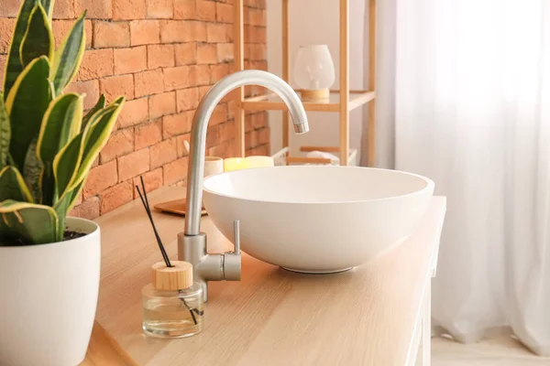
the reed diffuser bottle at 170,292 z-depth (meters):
1.694
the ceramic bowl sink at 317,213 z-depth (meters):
1.851
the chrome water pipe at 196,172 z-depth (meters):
1.807
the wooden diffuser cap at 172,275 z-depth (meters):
1.678
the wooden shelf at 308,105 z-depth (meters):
3.007
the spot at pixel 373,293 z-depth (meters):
1.857
